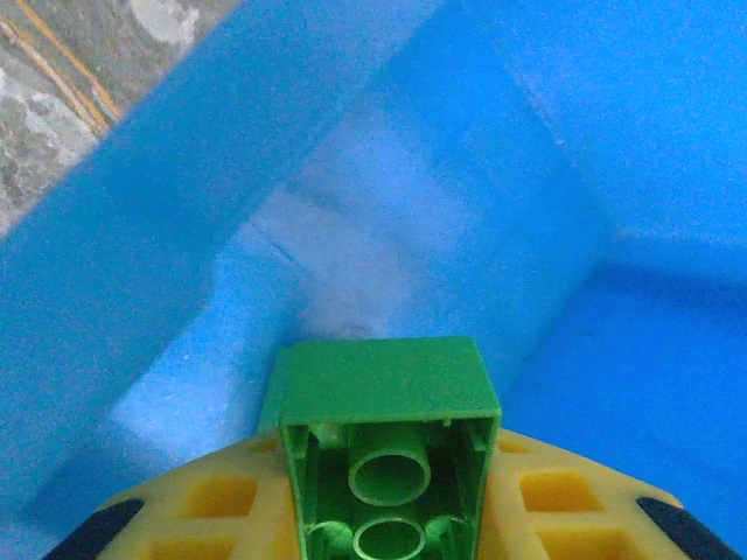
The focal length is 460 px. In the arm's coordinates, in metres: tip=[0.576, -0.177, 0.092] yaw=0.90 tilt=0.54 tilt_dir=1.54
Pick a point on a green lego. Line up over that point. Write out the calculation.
Green lego: at (389, 432)
Where the gripper would land: (385, 452)
Error right in the image ~ -0.007 m
Error up in the image ~ 0.014 m
Image right, in the arm's axes = (cos(yaw), sin(yaw)) = (cos(0.90), sin(0.90)) = (0.622, 0.783)
Image up, in the arm's axes = (-sin(yaw), cos(yaw)) = (-0.783, 0.622)
Move = error right * image right + error up * image up = -0.007 * (0.622, 0.783) + 0.014 * (-0.783, 0.622) = (-0.015, 0.003) m
Goal = tip + move = (0.576, -0.177) + (-0.015, 0.003) = (0.561, -0.174) m
Length of the move = sqrt((-0.015)**2 + 0.003**2) = 0.015 m
Lined up before the move (within 0.02 m)? 0.015 < 0.02, so yes
